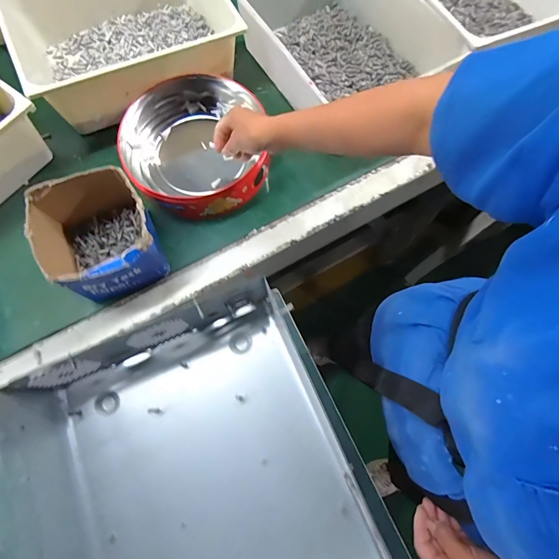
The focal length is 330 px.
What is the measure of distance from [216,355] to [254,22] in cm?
54.5

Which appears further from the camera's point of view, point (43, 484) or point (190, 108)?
point (190, 108)

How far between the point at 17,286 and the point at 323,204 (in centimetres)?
51.8

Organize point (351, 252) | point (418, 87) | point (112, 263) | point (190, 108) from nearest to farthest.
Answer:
point (418, 87) → point (112, 263) → point (190, 108) → point (351, 252)

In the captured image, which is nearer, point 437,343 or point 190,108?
point 437,343

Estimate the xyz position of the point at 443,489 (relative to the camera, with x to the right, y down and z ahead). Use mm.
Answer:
(172, 220, 349)

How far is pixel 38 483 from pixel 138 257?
0.283 m

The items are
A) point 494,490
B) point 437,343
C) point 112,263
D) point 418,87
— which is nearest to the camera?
point 494,490

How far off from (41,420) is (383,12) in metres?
0.874

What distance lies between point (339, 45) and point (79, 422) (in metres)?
0.794

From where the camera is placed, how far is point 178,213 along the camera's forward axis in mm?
569

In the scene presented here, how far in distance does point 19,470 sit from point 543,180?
1.752ft

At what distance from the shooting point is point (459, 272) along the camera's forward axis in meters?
1.238

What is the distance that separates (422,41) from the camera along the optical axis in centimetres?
60.4

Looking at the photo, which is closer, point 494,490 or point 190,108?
point 494,490

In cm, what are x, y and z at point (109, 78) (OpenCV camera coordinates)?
(-27.1, -32.0, 52.8)

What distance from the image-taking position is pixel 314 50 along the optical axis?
25.88 inches

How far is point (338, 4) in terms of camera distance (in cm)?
70.5

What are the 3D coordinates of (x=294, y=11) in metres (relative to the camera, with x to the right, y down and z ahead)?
(0.032, -0.555, 0.688)

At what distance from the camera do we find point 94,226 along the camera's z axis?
528 mm

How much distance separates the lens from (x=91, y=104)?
0.556 metres

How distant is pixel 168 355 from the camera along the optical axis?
0.480 metres

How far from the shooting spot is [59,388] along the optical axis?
0.456m
